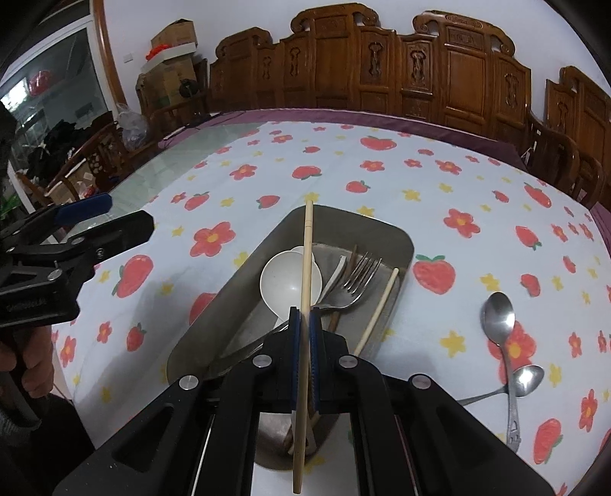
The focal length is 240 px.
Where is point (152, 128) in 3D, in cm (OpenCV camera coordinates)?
(-110.9, -94.5, 125.9)

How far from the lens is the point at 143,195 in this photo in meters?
0.462

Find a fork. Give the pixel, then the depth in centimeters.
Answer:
[357, 281], 22.2 centimeters

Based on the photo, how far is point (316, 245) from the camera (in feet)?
0.866

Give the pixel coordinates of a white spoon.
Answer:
[284,282]

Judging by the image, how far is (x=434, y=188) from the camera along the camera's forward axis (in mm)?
322

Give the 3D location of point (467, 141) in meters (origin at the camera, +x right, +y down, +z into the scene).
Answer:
(0.670, -0.474, 0.705)

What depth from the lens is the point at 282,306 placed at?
202mm

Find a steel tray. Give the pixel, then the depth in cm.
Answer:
(400,238), 19.6 cm

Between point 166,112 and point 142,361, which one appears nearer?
point 142,361

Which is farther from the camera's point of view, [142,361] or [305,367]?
[142,361]

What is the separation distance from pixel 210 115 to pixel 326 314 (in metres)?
1.772

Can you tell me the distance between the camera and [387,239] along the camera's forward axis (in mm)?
209

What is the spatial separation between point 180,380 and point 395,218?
28.7 cm

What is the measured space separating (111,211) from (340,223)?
596mm

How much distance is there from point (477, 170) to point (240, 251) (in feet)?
1.511

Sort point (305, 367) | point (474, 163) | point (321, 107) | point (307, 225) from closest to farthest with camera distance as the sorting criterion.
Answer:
point (305, 367)
point (307, 225)
point (474, 163)
point (321, 107)

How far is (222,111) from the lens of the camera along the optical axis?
1478mm

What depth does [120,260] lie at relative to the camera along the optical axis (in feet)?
1.016

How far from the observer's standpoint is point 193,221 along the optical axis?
0.339 meters

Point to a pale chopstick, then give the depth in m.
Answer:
(376, 313), 0.199 m
